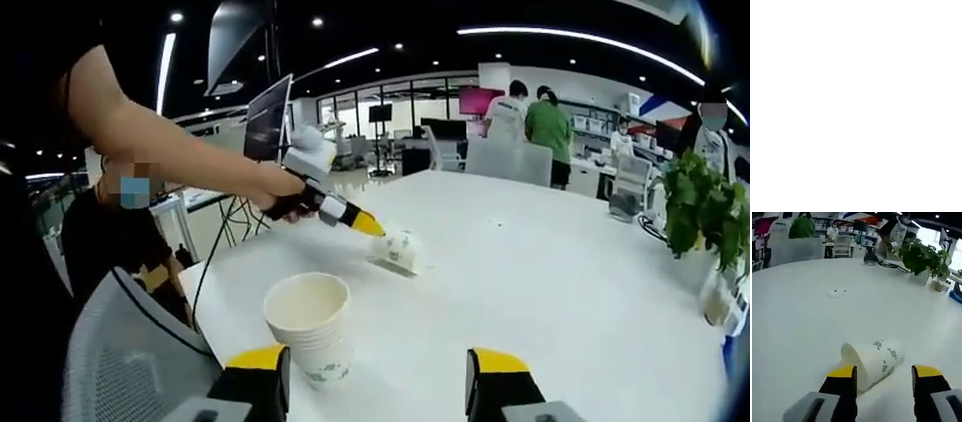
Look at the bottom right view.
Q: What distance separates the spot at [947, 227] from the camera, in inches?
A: Roughly 101.0 inches
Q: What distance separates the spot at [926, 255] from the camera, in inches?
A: Roughly 19.8 inches
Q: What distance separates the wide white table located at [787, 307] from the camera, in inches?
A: Roughly 11.7 inches
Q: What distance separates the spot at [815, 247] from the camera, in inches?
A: Roughly 29.6 inches
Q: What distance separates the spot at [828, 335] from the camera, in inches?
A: Roughly 9.5 inches
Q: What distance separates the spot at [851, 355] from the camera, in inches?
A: Roughly 5.7 inches
